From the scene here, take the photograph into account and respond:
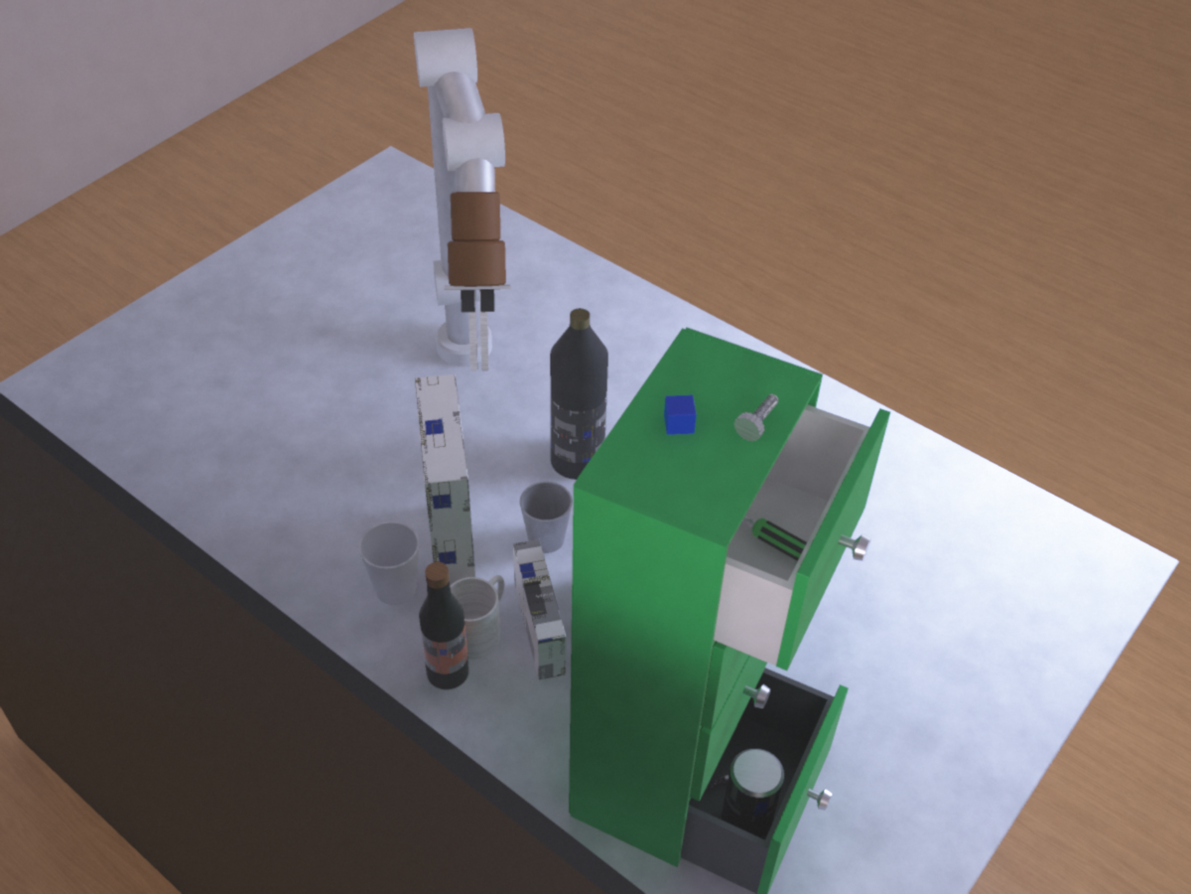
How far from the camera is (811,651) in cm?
186.6

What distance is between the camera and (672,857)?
5.332ft

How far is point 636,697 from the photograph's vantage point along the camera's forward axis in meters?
1.410

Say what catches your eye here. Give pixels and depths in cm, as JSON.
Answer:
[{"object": "box", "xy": [446, 475], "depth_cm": 170.5}, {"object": "block", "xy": [680, 414], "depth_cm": 124.2}]

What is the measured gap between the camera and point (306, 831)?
1.553 m

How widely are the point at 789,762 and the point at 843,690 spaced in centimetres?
15.8

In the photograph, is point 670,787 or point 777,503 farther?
point 670,787

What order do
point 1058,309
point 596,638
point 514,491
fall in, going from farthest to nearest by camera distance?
point 1058,309
point 514,491
point 596,638

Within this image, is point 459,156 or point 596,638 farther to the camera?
point 459,156

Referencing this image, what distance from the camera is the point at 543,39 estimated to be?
465.4 cm

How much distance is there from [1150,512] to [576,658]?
224.6 cm

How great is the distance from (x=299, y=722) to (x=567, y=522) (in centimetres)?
70.5

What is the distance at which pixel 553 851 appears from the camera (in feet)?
3.455

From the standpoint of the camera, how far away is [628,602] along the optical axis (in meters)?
1.296

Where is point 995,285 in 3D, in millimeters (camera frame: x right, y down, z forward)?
(1163, -468, 3762)

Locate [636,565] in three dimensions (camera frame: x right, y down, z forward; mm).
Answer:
(40, 114, 1248)

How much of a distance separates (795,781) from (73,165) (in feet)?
10.579

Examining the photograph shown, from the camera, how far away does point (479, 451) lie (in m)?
2.119
